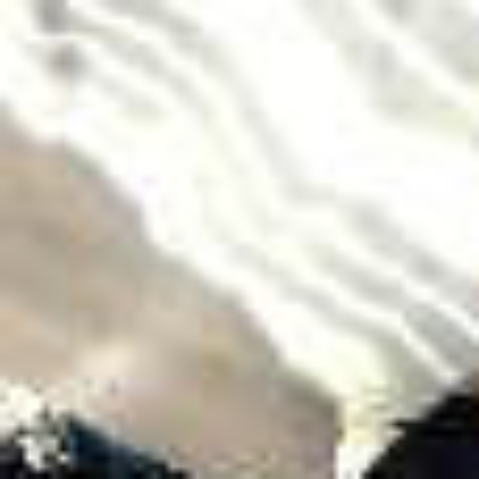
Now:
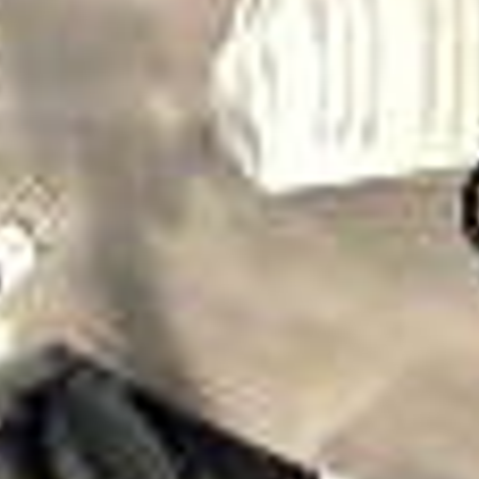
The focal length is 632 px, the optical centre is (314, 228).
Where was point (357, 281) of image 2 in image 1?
out of view
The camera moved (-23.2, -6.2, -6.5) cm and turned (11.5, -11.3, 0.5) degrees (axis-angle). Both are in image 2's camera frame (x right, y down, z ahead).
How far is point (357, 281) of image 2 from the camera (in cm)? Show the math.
Same point in image 1: out of view, so can't triangulate
Depth ≈ 39.4 cm
